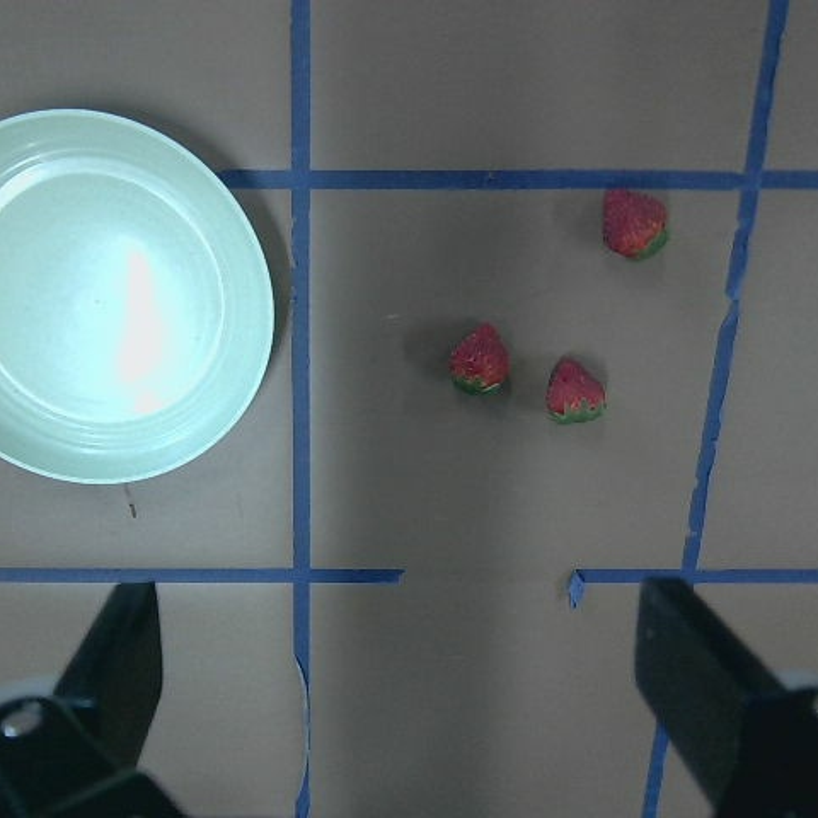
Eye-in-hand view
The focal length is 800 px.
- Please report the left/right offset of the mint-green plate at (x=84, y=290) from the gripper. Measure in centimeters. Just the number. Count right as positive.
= -15.6
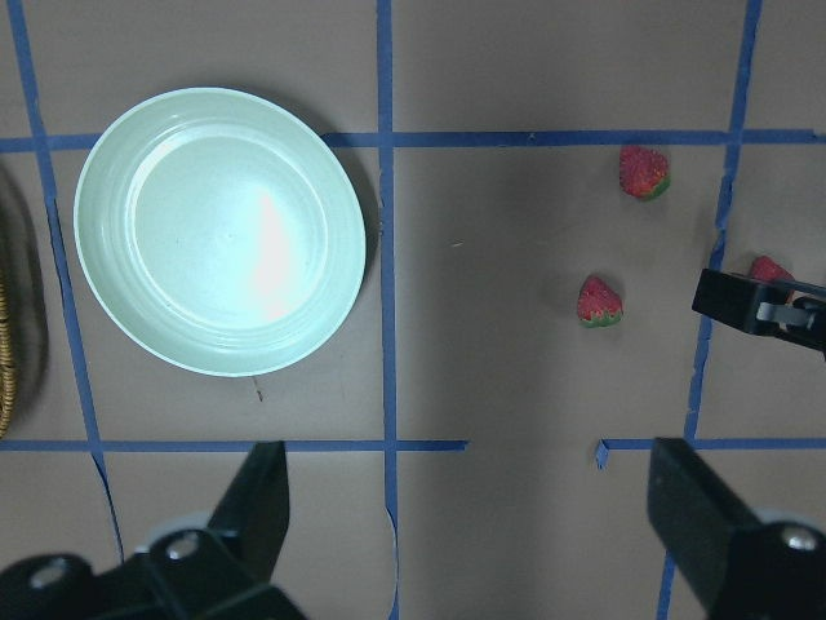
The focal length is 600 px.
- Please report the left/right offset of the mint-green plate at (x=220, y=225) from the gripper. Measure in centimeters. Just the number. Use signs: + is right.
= -16.1
